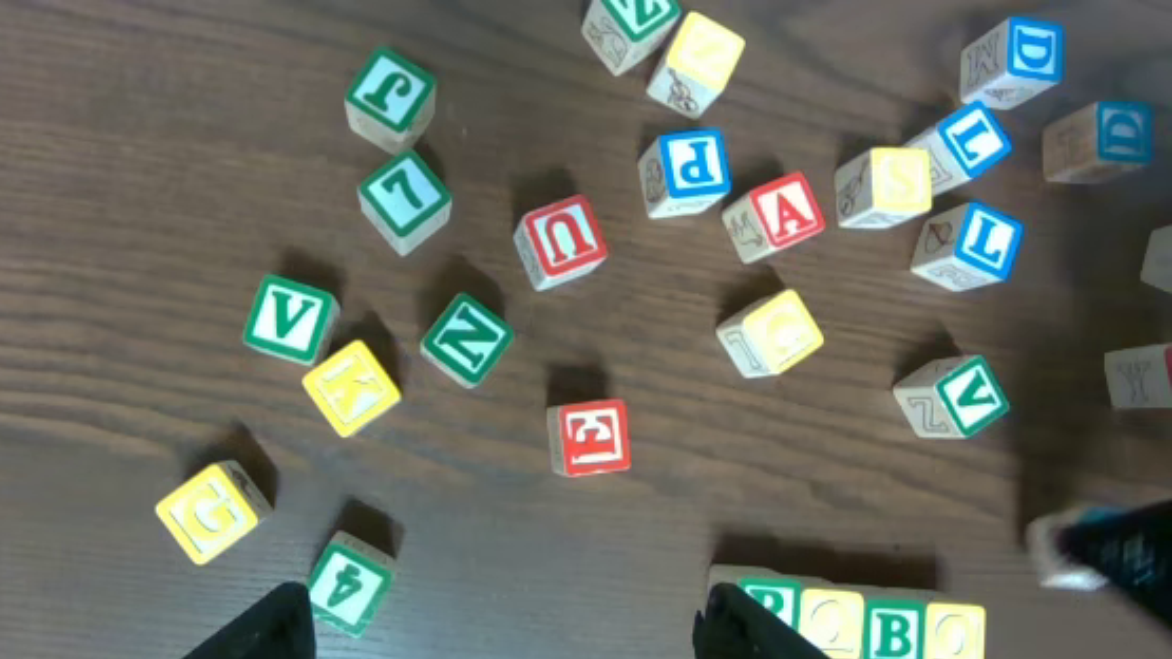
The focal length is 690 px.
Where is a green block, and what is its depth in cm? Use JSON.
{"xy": [469, 336], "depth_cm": 29.0}
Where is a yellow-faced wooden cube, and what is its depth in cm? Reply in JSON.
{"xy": [216, 505], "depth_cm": 27.4}
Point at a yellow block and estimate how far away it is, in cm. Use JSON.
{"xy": [353, 391], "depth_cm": 28.4}
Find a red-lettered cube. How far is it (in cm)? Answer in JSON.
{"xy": [560, 241], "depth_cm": 29.9}
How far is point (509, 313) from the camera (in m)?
0.325
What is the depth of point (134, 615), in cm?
29.6
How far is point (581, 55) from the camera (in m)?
0.339
